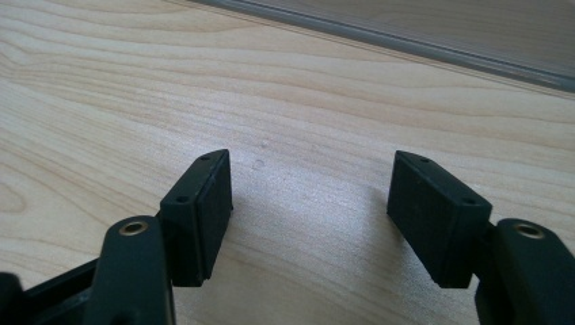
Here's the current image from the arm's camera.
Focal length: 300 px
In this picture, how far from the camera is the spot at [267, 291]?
roughly 9.8 cm
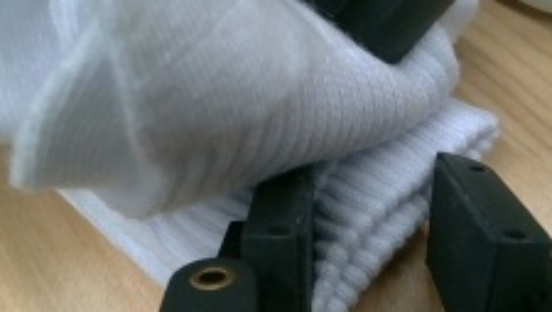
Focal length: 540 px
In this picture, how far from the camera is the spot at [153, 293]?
roughly 10.8 cm
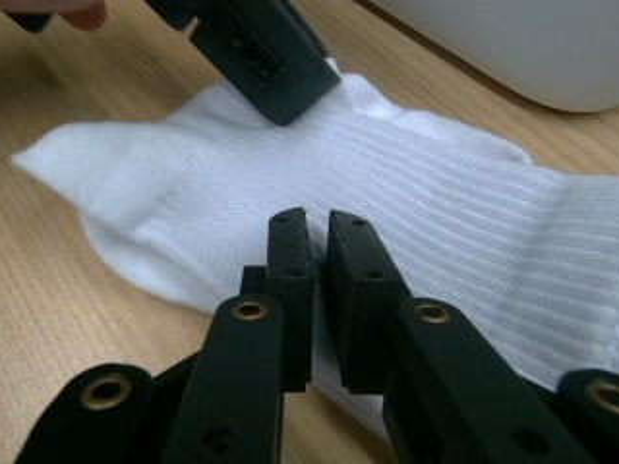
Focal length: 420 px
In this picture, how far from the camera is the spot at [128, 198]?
roughly 11.9 cm
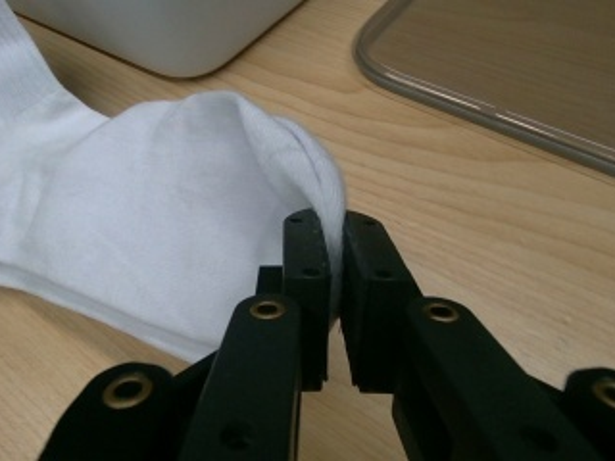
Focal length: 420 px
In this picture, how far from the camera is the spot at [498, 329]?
roughly 15.3 cm
